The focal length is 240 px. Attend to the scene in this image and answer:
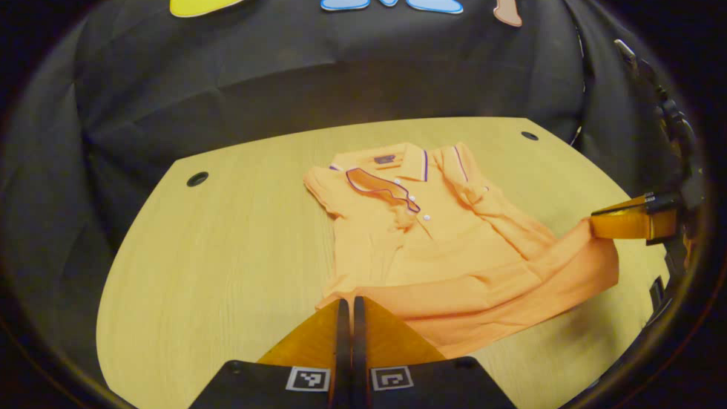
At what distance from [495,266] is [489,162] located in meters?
0.29

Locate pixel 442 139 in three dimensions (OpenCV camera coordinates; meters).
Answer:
(0.194, -0.179, 0.535)

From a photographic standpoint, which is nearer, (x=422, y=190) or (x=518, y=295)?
(x=518, y=295)

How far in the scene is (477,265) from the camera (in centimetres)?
26.2

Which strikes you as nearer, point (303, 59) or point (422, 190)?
point (422, 190)

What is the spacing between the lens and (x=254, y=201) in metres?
0.38

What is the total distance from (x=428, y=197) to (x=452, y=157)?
11.6 centimetres

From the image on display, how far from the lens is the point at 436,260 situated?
0.893ft

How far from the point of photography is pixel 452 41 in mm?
481

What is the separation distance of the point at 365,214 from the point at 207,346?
29.0 cm

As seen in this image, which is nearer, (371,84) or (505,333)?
(505,333)

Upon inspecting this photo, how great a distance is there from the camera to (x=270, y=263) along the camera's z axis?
283 millimetres

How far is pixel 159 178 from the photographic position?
58.0 cm

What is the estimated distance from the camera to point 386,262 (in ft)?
0.88

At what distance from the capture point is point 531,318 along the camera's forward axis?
18.5 cm

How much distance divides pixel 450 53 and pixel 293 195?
1.983ft

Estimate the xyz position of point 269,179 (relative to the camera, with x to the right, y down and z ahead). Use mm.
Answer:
(-182, -56, 433)

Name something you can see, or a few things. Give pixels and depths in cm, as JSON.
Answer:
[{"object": "orange polo shirt", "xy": [439, 242], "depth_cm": 29.4}, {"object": "collar", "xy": [387, 168], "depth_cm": 42.7}, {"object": "wooden bench", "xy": [224, 249], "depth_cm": 30.0}]
